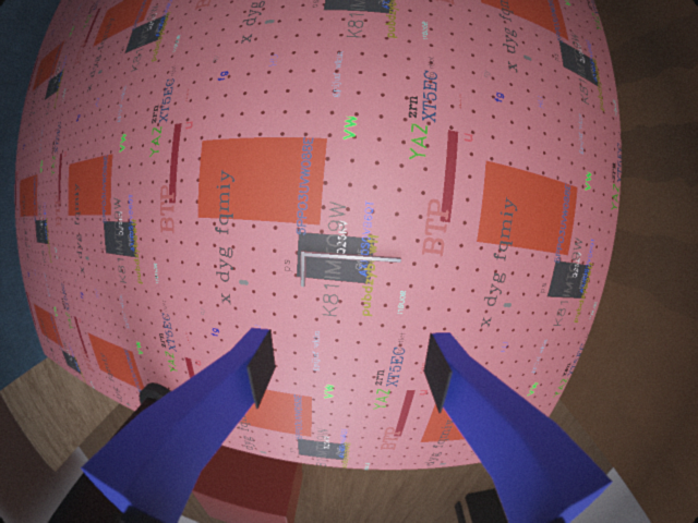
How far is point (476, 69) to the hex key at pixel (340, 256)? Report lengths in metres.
0.218 metres
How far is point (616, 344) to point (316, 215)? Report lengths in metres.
0.568 metres
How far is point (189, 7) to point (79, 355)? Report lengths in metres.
0.576 metres
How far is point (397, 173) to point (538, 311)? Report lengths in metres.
0.209 metres
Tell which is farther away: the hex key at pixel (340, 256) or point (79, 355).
I think point (79, 355).
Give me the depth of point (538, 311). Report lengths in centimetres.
Depth: 23.8 centimetres.
